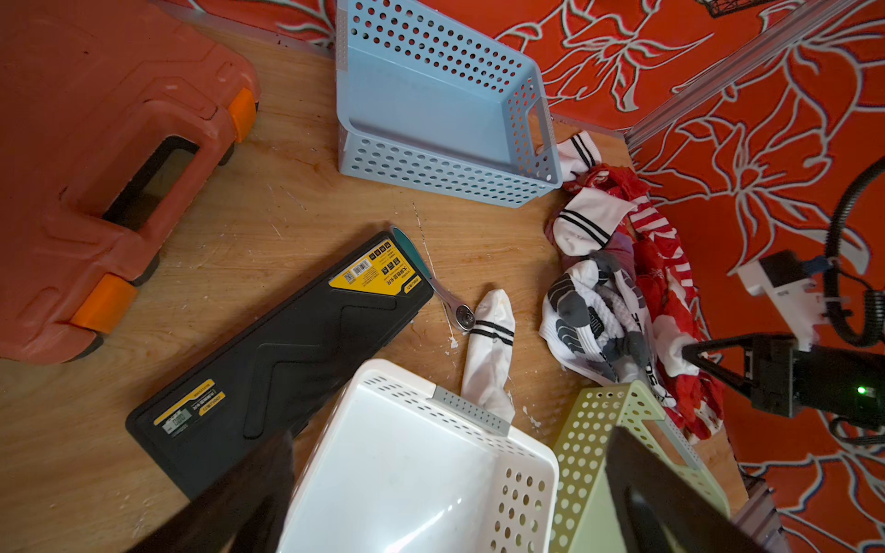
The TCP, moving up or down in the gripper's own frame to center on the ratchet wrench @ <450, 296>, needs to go 4.2 inches down.
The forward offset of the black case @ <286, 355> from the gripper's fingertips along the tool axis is 5.6 inches.
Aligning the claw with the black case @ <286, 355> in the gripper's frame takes 5.4 inches to the left and 3.7 inches down.
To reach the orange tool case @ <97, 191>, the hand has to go left.
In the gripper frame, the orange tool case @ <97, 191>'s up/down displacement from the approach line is 1.4 inches up.
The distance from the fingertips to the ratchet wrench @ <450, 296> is 10.8 inches.
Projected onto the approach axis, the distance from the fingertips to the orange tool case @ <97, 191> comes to 6.0 inches.
